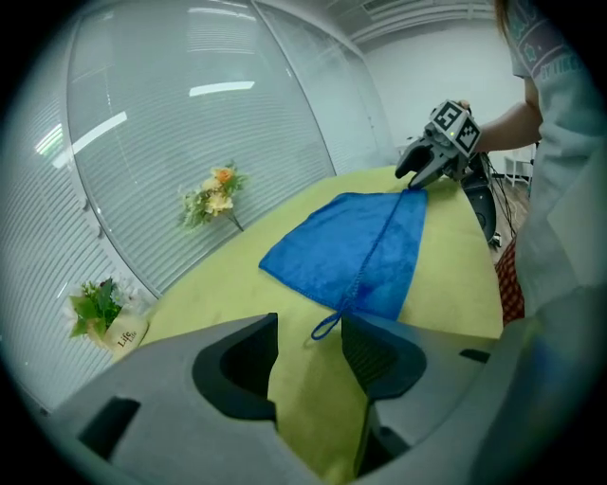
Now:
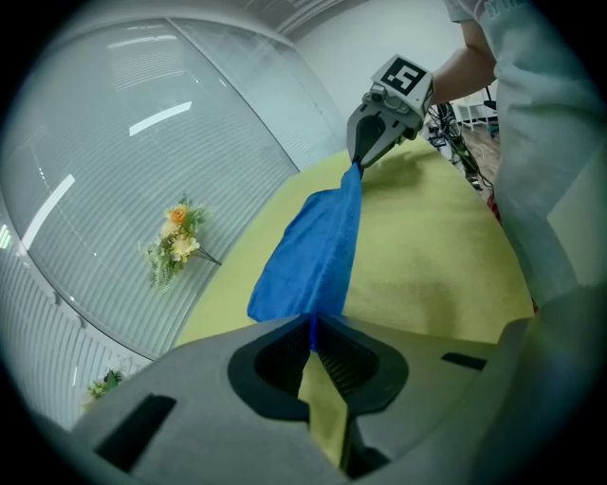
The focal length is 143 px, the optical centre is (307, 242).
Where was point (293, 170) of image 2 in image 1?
[331, 172]
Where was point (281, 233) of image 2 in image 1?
[305, 216]
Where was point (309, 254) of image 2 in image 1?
[325, 234]
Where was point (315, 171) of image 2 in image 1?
[349, 178]
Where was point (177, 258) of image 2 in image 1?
[210, 210]
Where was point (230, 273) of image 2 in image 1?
[248, 240]
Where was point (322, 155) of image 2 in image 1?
[361, 168]
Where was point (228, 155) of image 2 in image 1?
[277, 141]
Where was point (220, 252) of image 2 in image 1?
[245, 221]
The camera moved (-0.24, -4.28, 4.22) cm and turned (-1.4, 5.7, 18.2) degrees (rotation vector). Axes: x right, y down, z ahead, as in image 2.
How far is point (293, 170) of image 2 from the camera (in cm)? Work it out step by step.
In image 1: (331, 172)
Lens distortion: small
Corrected for the turn = (331, 172) rotated by (1.4, -5.7, -18.2) degrees = (293, 166)
Shift in y = 166 − 170 = -4 px, too small to triangulate
Estimated depth ≈ 81.0 cm
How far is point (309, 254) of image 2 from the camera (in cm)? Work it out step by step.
In image 1: (325, 234)
Lens distortion: small
Corrected for the turn = (325, 234) rotated by (1.4, -5.7, -18.2) degrees = (307, 228)
Shift in y = 228 − 254 = -26 px
Pixels from centre = 228 − 242 = -14 px
Depth = (focal length × move down − pixels from centre × move ahead) / shift = (143 × (-4.28) − (-14) × 4.22) / (-26) = (-612.04 − (-59.08)) / (-26) = -552.96 / (-26) = 21.3 cm
